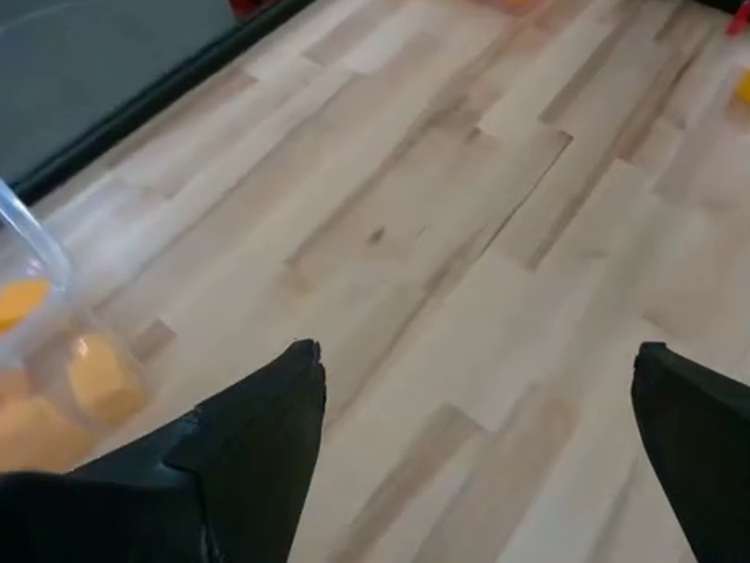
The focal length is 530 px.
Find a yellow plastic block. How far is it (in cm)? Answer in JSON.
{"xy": [105, 384], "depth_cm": 35.6}
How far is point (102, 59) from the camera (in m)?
1.880
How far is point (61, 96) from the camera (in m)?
1.788
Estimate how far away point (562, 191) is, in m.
0.478
